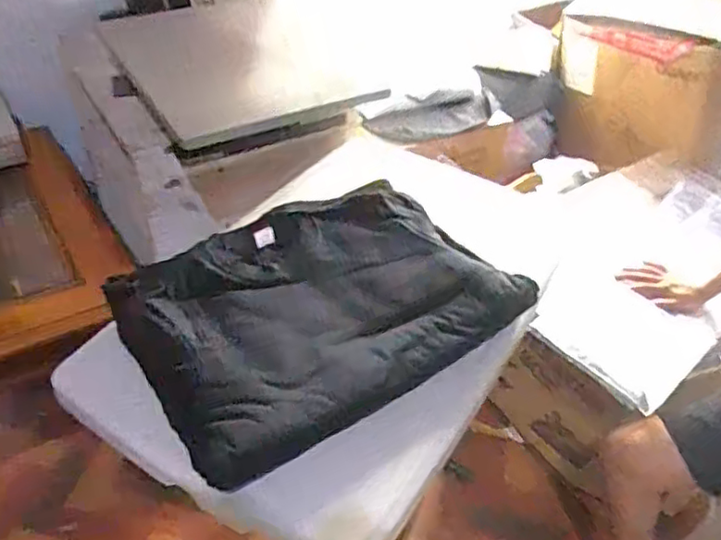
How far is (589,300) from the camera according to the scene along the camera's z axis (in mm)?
1260

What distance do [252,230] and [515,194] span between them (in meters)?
0.764

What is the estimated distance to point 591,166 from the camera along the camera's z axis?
164.9cm

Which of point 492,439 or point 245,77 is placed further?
point 245,77

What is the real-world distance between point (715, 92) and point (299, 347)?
1.373 meters

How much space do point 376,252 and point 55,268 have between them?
65.8 centimetres

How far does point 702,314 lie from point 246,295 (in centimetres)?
87.2

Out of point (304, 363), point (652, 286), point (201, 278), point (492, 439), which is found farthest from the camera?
point (492, 439)

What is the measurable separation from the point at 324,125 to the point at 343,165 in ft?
0.380

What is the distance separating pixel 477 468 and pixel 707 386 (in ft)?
2.018

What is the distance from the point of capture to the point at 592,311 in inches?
48.70

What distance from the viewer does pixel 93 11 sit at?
1355mm

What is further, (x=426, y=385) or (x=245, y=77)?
(x=245, y=77)

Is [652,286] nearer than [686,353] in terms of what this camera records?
No

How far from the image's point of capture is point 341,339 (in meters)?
0.834

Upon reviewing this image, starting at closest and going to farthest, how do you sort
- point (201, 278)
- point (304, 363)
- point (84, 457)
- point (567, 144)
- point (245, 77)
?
1. point (304, 363)
2. point (201, 278)
3. point (84, 457)
4. point (245, 77)
5. point (567, 144)

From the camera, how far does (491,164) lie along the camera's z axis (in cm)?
168.0

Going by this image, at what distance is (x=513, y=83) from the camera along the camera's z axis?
2082 mm

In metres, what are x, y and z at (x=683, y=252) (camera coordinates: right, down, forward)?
(0.681, -0.036, 1.362)

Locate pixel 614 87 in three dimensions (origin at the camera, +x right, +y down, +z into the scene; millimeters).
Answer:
(714, -515, 1819)

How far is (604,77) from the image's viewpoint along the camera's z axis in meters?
1.848

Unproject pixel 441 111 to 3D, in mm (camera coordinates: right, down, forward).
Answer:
(209, -408, 1661)

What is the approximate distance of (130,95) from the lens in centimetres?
123.6
